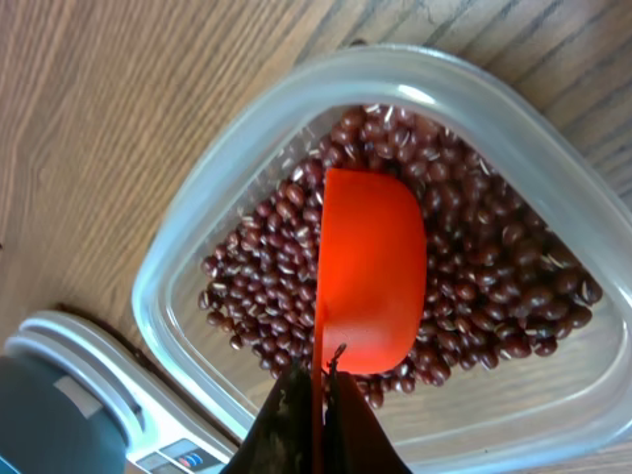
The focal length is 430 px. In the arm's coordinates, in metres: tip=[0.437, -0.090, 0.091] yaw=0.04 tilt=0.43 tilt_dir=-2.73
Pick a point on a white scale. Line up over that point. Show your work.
White scale: pixel (178, 445)
Spot straight below the gripper: (355, 336)
Gap right in the picture ~ -0.173 m
Gap up in the picture ~ -0.262 m
Picture right, in the arm's axes = (cos(yaw), sin(yaw)) = (cos(0.04), sin(0.04)) = (0.999, 0.040)
Picture up, in the arm's axes = (-sin(yaw), cos(yaw)) = (-0.040, 0.999)
Move = gap right * picture right + gap up * picture up = -0.173 * (0.999, 0.040) + (-0.262) * (-0.040, 0.999) = (-0.162, -0.269) m
Target = tip + move = (0.437, -0.090) + (-0.162, -0.269) = (0.275, -0.359) m
Distance to move = sqrt((-0.162)**2 + (-0.269)**2) = 0.314 m
Lined up already (within 0.02 m)? 0.314 >= 0.02, so no
